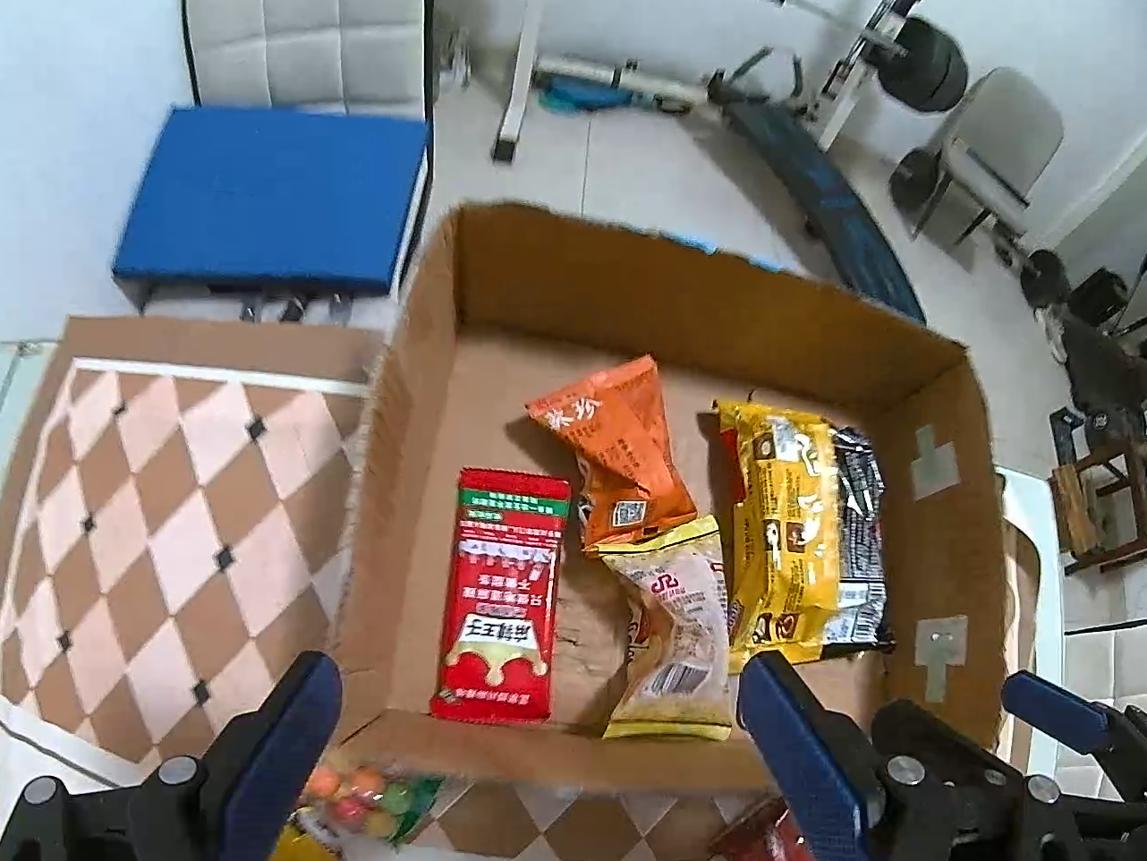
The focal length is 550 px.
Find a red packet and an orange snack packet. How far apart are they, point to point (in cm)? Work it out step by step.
Red packet: at (497, 650), depth ≈ 25.1 cm
Orange snack packet: at (606, 415), depth ≈ 27.2 cm
Offset across the image ≈ 12.5 cm
Depth offset = 27.2 − 25.1 = 2.1 cm
Distance = √(offset across the image² + depth offset²) = √(12.5² + 2.1²) = 12.7 cm
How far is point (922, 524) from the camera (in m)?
0.28
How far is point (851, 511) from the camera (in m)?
0.27
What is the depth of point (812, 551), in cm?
26.1
